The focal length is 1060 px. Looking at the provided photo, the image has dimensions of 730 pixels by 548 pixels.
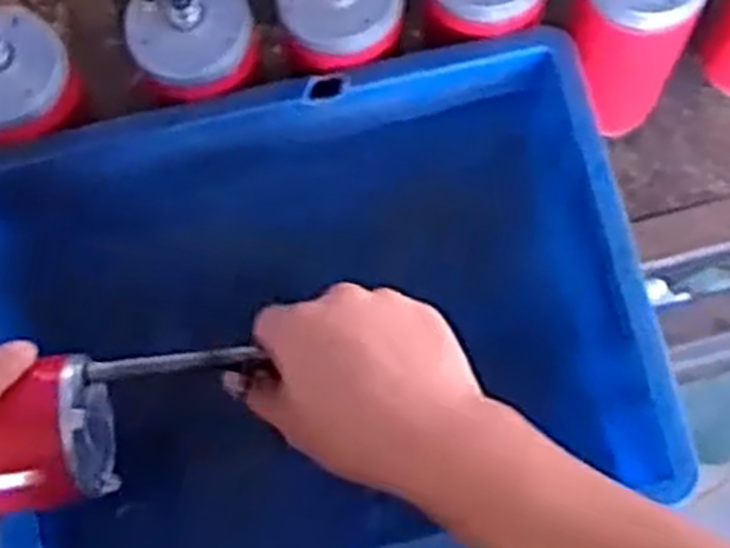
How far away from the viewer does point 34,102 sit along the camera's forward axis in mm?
626

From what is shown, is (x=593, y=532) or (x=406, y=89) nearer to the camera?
(x=593, y=532)

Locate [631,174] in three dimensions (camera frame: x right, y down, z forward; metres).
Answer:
(0.194, -0.072, 0.777)

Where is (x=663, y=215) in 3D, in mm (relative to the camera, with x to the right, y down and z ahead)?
(220, -43, 784)

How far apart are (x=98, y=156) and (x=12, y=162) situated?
49 millimetres

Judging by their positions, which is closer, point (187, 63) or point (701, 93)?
point (187, 63)

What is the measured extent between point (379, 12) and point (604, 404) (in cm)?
27.2

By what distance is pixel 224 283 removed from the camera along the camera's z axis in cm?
73.4

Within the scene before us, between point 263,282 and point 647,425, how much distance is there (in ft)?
0.92

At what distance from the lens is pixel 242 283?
0.74 meters

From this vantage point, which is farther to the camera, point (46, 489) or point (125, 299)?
point (125, 299)

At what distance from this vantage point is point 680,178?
2.583 ft

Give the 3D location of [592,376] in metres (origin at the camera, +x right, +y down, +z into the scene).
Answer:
(0.142, 0.064, 0.660)

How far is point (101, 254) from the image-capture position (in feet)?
2.25

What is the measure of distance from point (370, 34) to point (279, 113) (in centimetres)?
7.5

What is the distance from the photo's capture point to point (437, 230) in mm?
771

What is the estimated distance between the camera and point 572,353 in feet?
2.22

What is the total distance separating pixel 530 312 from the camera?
70.8 cm

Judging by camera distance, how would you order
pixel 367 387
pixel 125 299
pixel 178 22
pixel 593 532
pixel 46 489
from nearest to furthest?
pixel 593 532 → pixel 367 387 → pixel 46 489 → pixel 178 22 → pixel 125 299

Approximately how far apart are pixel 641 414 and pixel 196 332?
1.007 ft

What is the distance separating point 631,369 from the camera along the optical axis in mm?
621

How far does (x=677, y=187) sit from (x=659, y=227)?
0.03 m

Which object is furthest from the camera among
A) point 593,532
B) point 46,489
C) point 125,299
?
point 125,299
